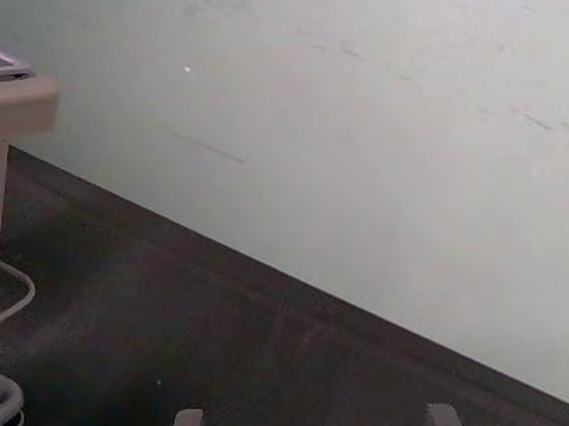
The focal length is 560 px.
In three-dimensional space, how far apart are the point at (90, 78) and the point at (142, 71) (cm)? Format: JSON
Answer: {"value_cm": 8.2}
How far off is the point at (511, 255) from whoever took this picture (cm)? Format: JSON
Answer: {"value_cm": 66.5}
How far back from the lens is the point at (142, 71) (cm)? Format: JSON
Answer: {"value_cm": 72.5}
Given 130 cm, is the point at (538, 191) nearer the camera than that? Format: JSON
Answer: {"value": true}
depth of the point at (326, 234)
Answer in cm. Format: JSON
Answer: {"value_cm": 73.0}
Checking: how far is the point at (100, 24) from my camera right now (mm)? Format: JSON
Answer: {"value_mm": 721}
